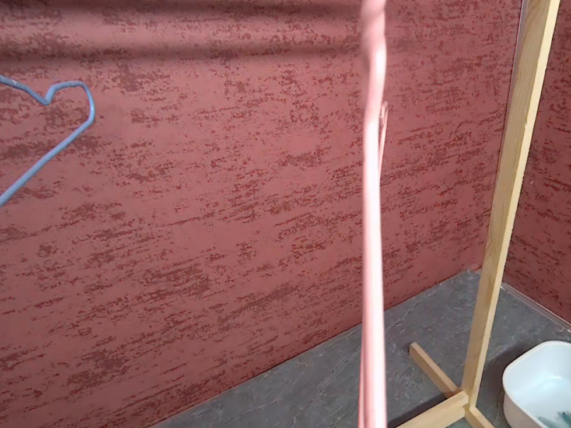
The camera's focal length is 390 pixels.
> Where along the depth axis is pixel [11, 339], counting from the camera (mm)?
Around 511 mm
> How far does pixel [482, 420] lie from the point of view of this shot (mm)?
Around 482 mm
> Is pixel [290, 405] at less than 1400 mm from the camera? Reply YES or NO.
YES
